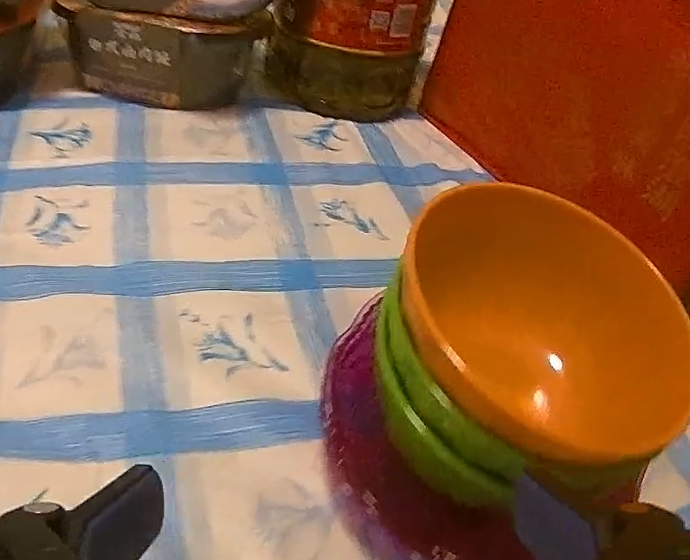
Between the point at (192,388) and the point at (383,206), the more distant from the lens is the point at (383,206).
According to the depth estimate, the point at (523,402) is 31.8 centimetres from the camera.
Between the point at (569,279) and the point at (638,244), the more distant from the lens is the point at (638,244).
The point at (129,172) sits 47.4 centimetres from the camera.
